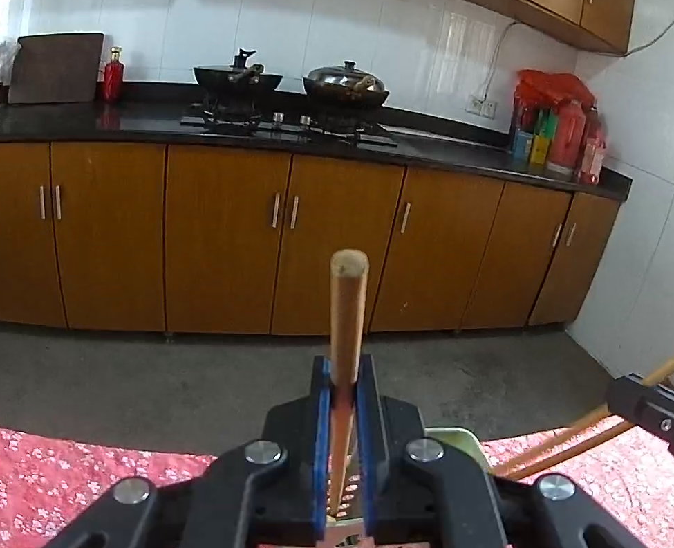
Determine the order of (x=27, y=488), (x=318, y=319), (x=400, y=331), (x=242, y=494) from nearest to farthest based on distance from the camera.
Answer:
1. (x=242, y=494)
2. (x=27, y=488)
3. (x=318, y=319)
4. (x=400, y=331)

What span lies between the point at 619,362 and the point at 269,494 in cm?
212.5

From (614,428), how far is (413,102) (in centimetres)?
183.2

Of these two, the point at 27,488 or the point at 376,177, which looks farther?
the point at 376,177

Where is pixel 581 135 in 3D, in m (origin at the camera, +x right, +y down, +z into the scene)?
(1.111, -0.624, 1.634)

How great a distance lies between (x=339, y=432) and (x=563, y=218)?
5.840 ft

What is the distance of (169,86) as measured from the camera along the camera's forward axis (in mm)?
1493

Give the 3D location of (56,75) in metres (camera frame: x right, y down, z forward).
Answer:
(-1.124, -0.784, 1.286)

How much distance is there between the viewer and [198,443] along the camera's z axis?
108.7 cm

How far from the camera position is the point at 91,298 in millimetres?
1270

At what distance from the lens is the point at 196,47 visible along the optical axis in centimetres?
146.1

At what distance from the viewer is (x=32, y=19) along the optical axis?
1187mm

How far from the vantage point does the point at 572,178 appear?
1.626m

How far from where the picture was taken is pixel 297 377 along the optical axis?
142.2cm

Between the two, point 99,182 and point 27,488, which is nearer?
point 27,488

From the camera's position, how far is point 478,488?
0.065 m

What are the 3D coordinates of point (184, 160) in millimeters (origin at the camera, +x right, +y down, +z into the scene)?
(-445, -327, 1151)

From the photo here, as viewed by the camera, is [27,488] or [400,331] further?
[400,331]

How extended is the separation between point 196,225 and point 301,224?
1.084ft

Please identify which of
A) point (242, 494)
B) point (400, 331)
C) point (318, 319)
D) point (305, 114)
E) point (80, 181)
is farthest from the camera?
point (400, 331)

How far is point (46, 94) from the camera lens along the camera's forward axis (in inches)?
51.20

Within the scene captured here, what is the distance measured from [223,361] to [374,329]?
23.10 inches

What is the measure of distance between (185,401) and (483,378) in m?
1.105
